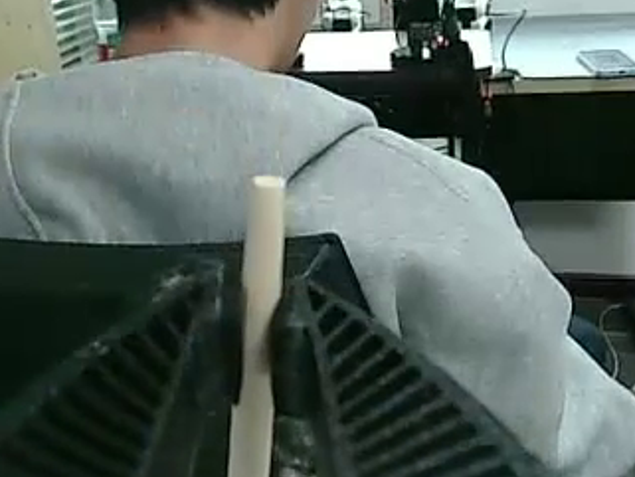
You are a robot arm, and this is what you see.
i need the depth for the held chopstick near (262, 230)
Give it in inches. Reply in plain English.
=> I'd estimate 5.6 inches.
is the spot at pixel (372, 289) behind the spot at pixel (384, 414) depth-wise
Return a boolean.
=> true
Please report the distance between the lens and the spot at pixel (550, 232). Give it in inches. Reply in plain English.
=> 81.9 inches.
distance from camera to the spot at pixel (588, 50) (inches)? Reply in plain English.
=> Depth: 67.0 inches.
Depth to the spot at pixel (430, 474), please. Give it in inches. Reply in plain English.
=> About 3.7 inches.
What's the camera's distance to the spot at pixel (44, 408) (inches)? Reply in plain English.
=> It's 4.0 inches away.
Measure how far the spot at pixel (384, 414) and the held chopstick near (262, 230) are from each other. Give it in inches. Reply in plain English.
=> The distance is about 1.9 inches.
Need depth of the spot at pixel (361, 216) from the camera. Give it in inches. Reply in plain English.
=> Maybe 20.1 inches.
